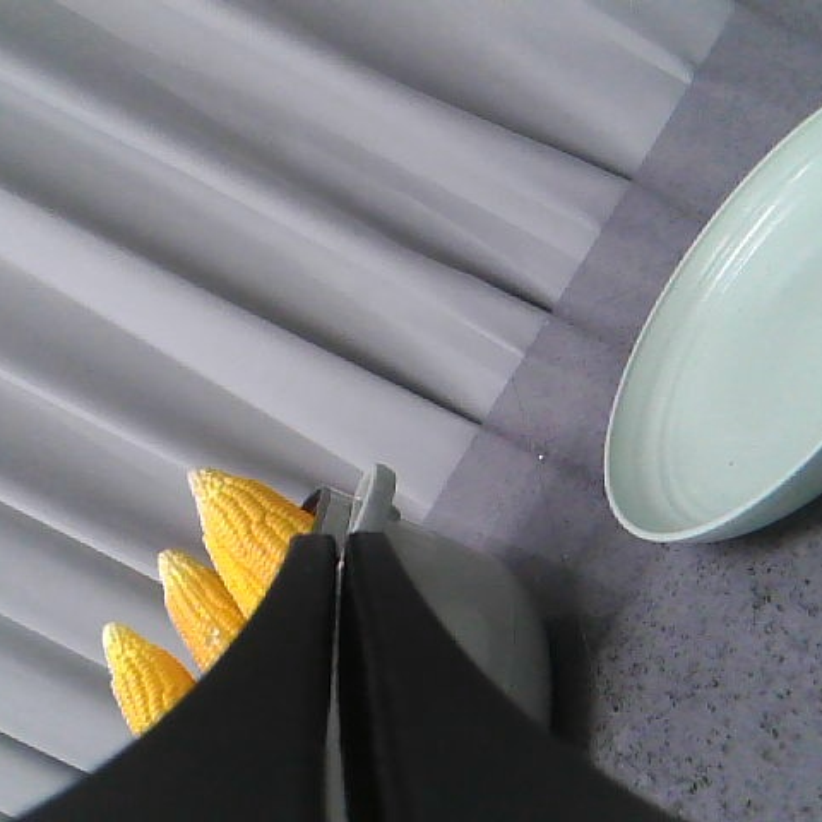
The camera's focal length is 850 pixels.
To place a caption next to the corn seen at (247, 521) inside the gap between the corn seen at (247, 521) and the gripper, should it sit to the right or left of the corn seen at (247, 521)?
right

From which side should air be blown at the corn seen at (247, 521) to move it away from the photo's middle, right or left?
right

